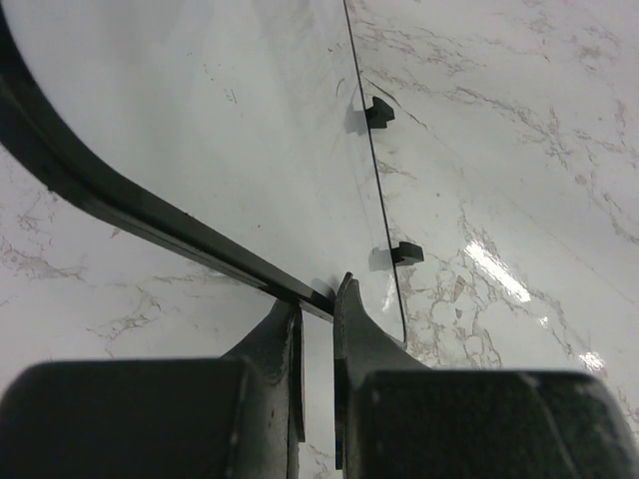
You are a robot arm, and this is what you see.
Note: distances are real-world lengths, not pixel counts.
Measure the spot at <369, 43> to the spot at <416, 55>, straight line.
Around 5.6 centimeters.
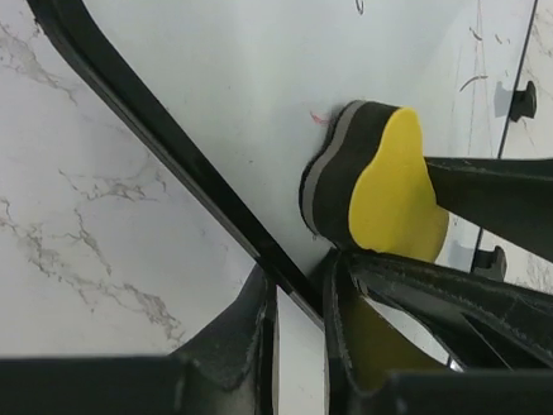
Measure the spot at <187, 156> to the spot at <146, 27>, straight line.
Around 2.3 centimeters.
